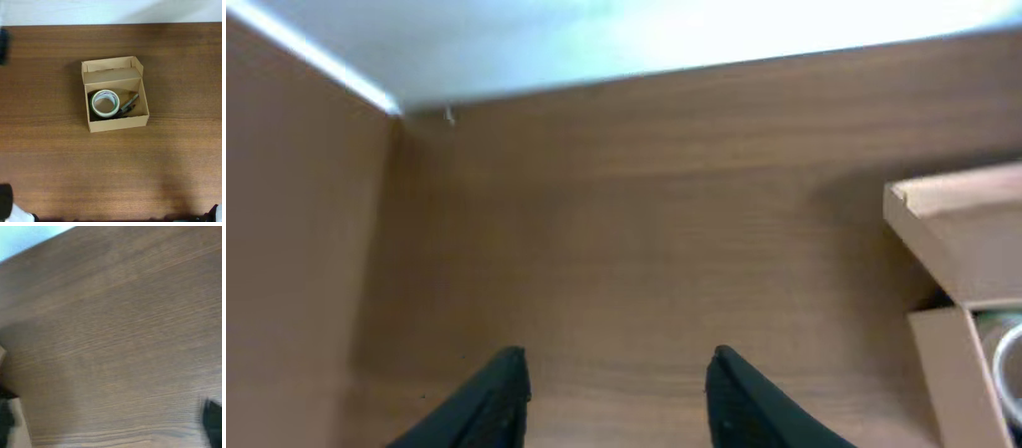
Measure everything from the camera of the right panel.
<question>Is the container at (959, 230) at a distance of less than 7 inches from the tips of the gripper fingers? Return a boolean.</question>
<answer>False</answer>
